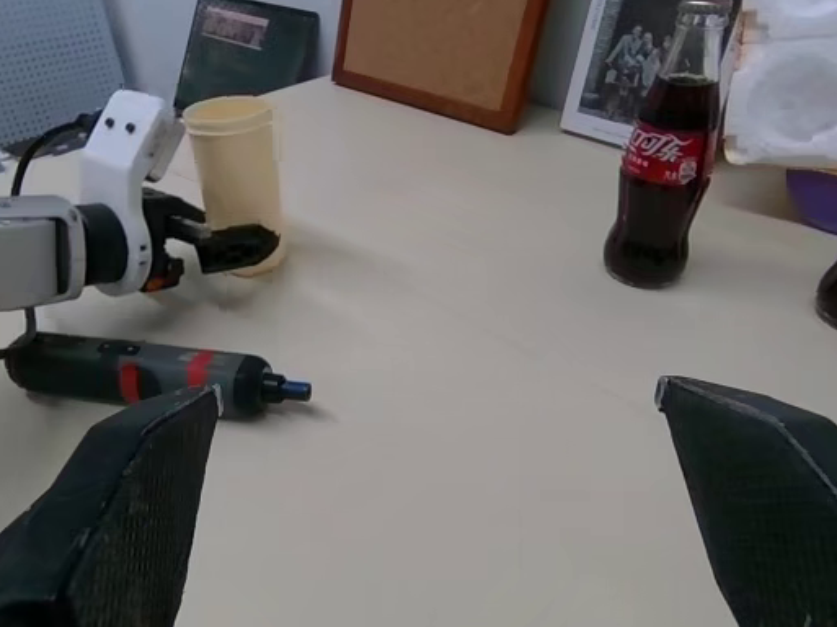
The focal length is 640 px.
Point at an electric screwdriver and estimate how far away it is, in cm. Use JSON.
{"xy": [69, 368], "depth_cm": 32.6}
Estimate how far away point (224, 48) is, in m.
1.020
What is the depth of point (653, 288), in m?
0.426
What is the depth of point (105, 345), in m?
0.329
